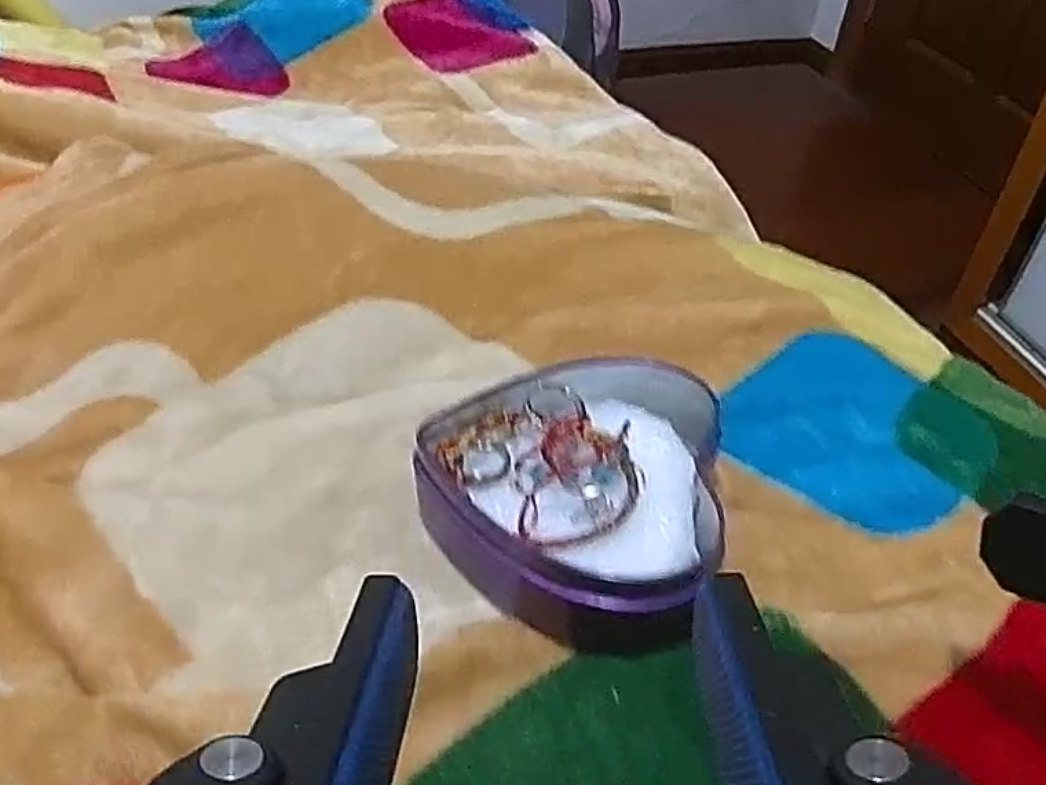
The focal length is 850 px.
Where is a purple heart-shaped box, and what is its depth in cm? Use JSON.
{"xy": [582, 608], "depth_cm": 22.5}
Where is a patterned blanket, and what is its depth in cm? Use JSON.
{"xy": [55, 353], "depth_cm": 28.0}
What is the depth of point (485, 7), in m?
0.712
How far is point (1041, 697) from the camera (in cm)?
22.4
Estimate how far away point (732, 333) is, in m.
0.345
